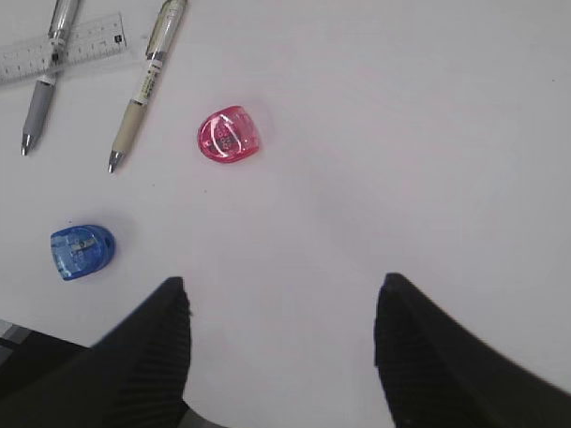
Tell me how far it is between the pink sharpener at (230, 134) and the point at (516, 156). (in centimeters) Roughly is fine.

20 cm

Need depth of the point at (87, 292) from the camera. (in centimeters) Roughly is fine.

35 cm

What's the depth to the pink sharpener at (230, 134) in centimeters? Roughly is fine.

32 cm

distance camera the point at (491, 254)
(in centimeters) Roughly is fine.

33 cm

